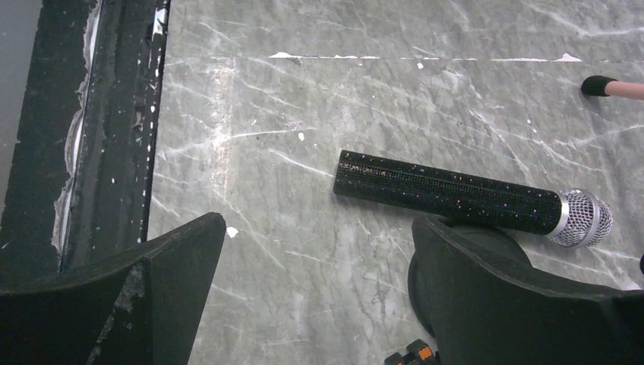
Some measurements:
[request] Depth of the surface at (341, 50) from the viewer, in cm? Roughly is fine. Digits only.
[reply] 33
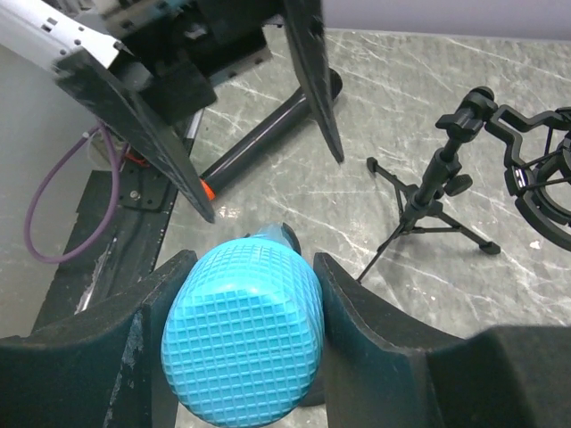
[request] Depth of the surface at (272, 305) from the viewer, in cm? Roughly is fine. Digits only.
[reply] 9
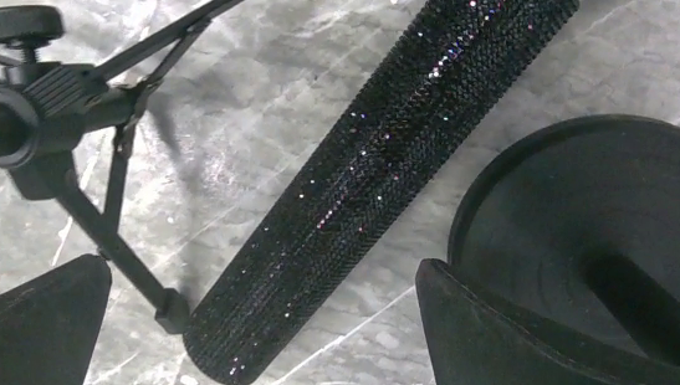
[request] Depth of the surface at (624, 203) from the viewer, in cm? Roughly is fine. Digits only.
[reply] 20
